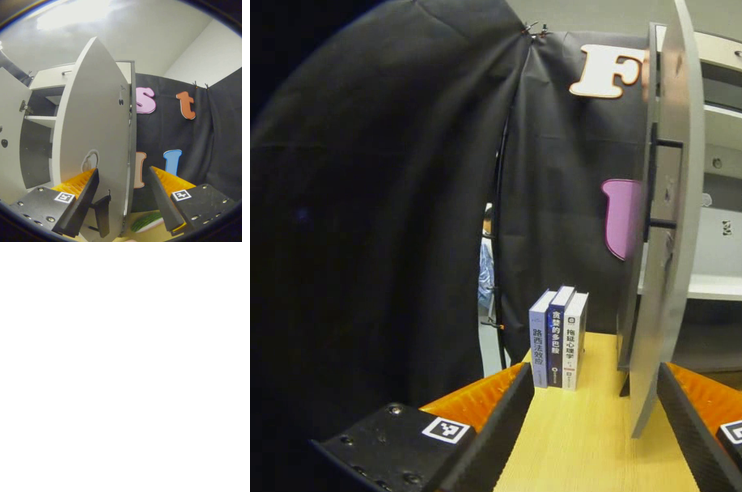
The camera sees pixel (420, 338) at a depth of 69.2 cm.
Looking through the camera, pixel (391, 245) is about 59.4 cm away.
The image puts pixel (665, 444) at a depth of 28.0 cm.
The z-distance from the camera to pixel (577, 396) is 51.0 cm.
Pixel (577, 396) and pixel (665, 444) are 25.8 cm apart.
The distance separating pixel (686, 199) and pixel (391, 245) is roughly 59.4 cm.
The range from the camera to pixel (527, 215) is 78.6 cm.
The depth of pixel (686, 199) is 17.2 cm.
